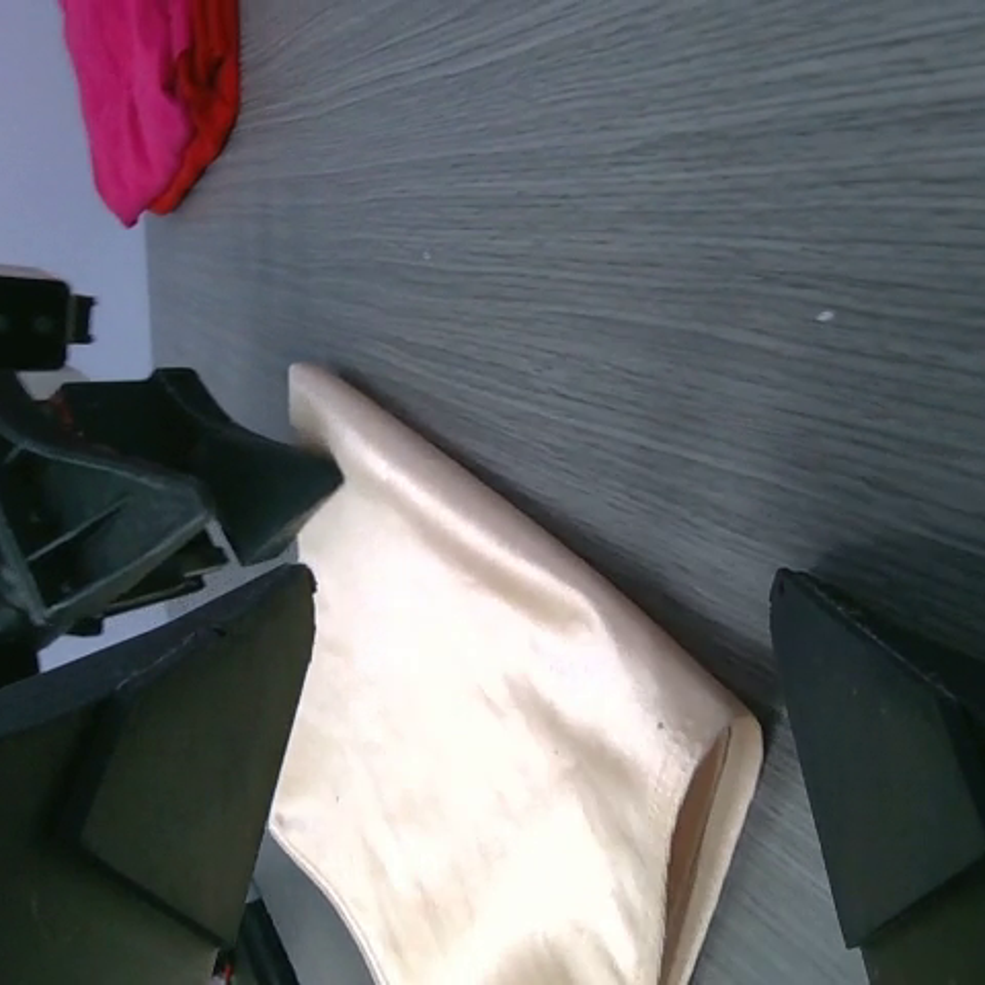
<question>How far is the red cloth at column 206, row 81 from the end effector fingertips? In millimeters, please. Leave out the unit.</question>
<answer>383</answer>
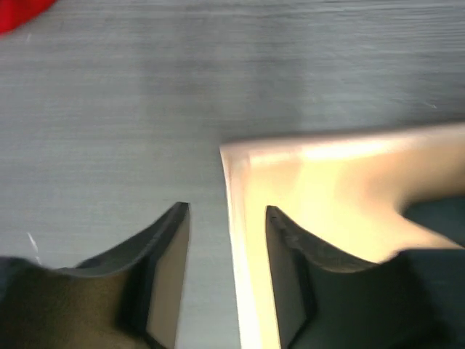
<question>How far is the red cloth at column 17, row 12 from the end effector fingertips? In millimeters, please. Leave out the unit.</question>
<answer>166</answer>
